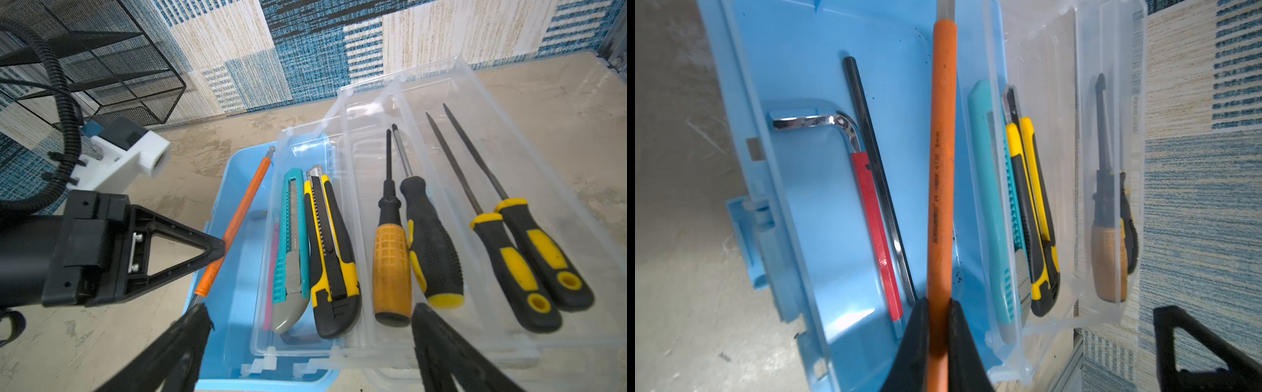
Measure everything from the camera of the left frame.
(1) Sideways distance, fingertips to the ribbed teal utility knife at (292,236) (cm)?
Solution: left: 1.5
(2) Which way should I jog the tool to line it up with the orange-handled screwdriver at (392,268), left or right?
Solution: right
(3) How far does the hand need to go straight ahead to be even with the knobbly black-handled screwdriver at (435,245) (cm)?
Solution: 3.9
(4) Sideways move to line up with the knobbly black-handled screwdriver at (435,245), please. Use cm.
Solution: right: 7.3
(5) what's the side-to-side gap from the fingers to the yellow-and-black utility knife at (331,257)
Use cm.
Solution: right: 1.9
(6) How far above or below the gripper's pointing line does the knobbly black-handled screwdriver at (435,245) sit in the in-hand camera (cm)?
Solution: up: 0.6
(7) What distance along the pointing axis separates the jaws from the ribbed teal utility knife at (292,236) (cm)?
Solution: 11.1
